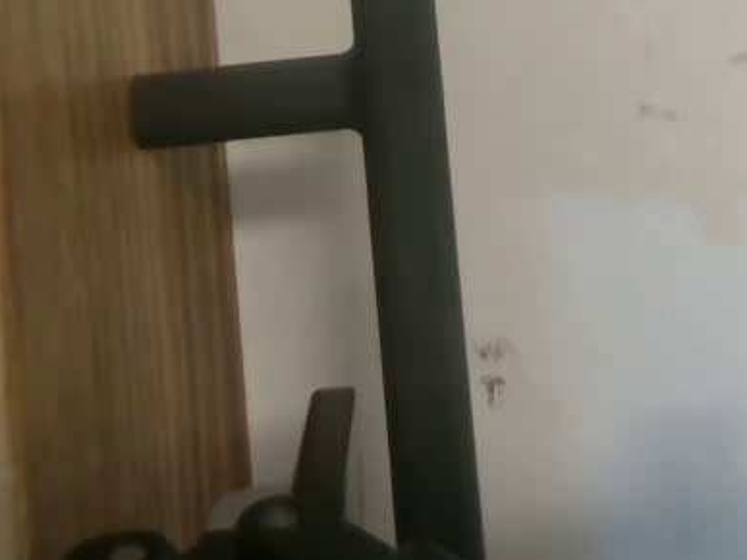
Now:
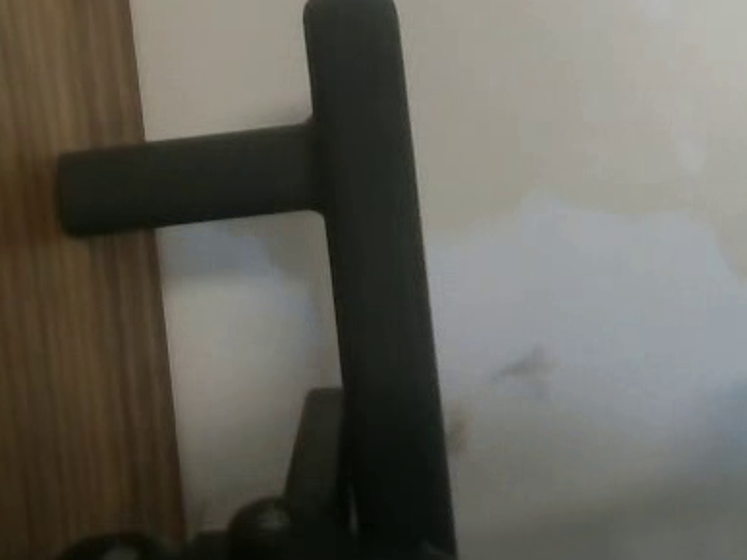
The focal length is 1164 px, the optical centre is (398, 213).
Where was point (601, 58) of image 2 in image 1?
out of view
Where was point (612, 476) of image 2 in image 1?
out of view
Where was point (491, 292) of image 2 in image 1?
out of view
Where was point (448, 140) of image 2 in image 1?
out of view
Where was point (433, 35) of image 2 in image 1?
out of view
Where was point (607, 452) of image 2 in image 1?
out of view
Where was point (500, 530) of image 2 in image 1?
out of view
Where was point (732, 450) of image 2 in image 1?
out of view
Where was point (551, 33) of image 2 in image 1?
out of view
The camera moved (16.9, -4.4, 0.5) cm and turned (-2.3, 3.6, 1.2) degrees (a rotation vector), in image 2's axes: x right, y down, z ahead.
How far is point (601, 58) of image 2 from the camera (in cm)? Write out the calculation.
Same point in image 1: out of view, so can't triangulate
Depth ≈ 24.3 cm
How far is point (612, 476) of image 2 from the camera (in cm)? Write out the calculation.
Same point in image 1: out of view, so can't triangulate
Depth ≈ 24.4 cm
